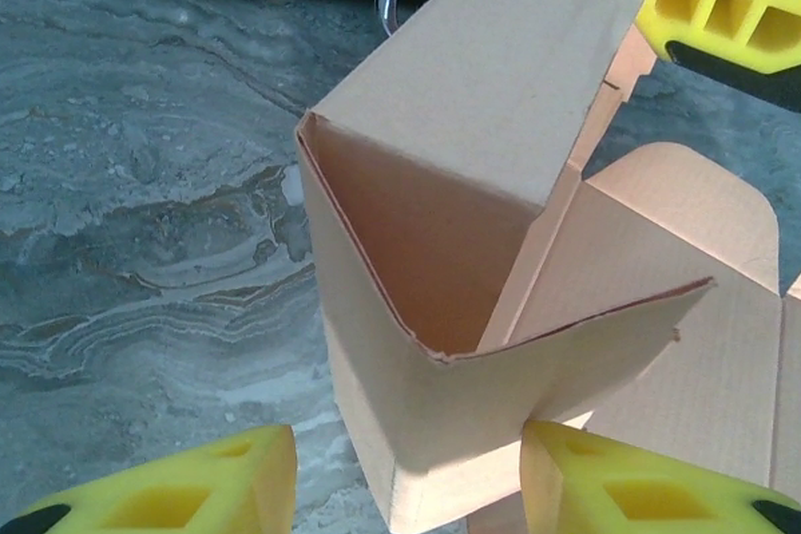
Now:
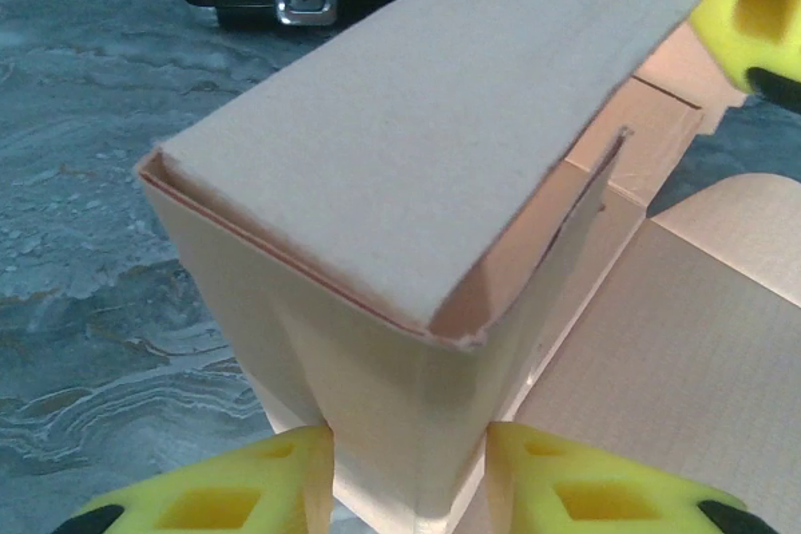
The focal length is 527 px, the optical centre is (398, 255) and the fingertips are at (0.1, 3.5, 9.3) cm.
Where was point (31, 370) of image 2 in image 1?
[25, 299]
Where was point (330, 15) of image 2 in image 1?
out of view
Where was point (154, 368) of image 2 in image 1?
[147, 299]
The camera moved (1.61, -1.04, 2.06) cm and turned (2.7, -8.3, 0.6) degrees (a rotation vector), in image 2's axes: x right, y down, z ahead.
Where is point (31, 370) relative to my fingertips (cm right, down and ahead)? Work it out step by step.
Match in image 1: (25, 299)
Lens distortion: small
Corrected for the turn = (25, 299) rotated by (-2.7, 8.3, -0.6) degrees = (129, 323)
Shift in x = 129 - 31 = 98 px
Pixels from centre = 129 - 398 = -269 px
Depth = (focal length * move right - pixels from centre * move ahead) / shift = (527 * 1.61 - (-269) * 2.06) / 98 = (848.47 - (-554.14)) / 98 = 1402.61 / 98 = 14.3 cm
Right of the camera: about -10.1 cm
Down from the camera: about 3.2 cm
From the fingertips = (right, down, depth) - fingertips = (-10.1, 3.2, 14.3) - (0.1, 3.5, 9.3) = (-10.2, -0.3, 5.0) cm
Between the fingers? no
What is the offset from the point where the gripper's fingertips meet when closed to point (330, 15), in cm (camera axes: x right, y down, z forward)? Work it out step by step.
Match in image 1: out of view, so can't triangulate
Depth by eye: about 22.1 cm
Right of the camera = (x - centre x) * depth / focal length = (330 - 398) * 22.1 / 527 = -2.9 cm
Down from the camera = (y - centre y) * depth / focal length = (15 - 255) * 22.1 / 527 = -10.1 cm
From the fingertips = (right, down, depth) - fingertips = (-2.9, -10.1, 22.1) - (0.1, 3.5, 9.3) = (-3.0, -13.6, 12.8) cm
Between the fingers? no
